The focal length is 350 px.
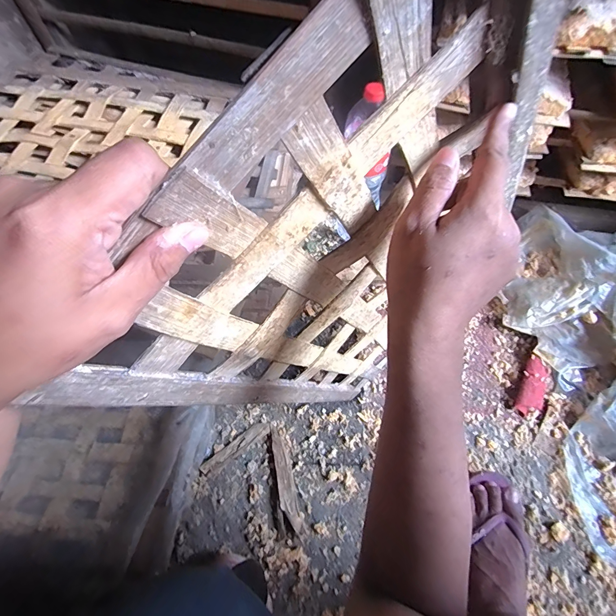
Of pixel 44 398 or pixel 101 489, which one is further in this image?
pixel 101 489

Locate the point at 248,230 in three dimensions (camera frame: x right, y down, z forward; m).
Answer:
(-0.034, -0.043, 0.197)

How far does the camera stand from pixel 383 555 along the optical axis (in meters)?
0.27

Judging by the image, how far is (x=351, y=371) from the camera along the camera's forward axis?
527 millimetres

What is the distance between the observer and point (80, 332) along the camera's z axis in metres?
0.14

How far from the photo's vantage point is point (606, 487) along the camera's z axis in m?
0.57

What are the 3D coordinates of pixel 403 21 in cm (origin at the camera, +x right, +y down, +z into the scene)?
(4.1, -12.4, 15.2)

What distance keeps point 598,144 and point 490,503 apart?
23.91 inches

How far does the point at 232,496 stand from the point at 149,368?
1.481ft

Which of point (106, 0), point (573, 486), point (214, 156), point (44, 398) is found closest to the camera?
point (214, 156)

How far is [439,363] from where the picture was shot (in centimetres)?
22.7

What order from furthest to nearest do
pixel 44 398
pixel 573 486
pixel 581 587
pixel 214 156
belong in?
pixel 573 486
pixel 581 587
pixel 44 398
pixel 214 156

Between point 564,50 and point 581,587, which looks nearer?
point 564,50

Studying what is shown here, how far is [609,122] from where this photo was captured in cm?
59.0

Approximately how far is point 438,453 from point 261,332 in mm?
153

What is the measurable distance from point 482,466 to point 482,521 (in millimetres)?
96

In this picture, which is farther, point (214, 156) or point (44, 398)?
point (44, 398)

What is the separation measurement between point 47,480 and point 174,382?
17.60 inches

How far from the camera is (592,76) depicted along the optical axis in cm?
59.9

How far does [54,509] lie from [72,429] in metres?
0.11

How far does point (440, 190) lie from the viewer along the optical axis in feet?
0.69

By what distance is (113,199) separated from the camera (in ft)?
0.42

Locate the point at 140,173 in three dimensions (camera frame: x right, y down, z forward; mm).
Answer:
(-63, -51, 133)
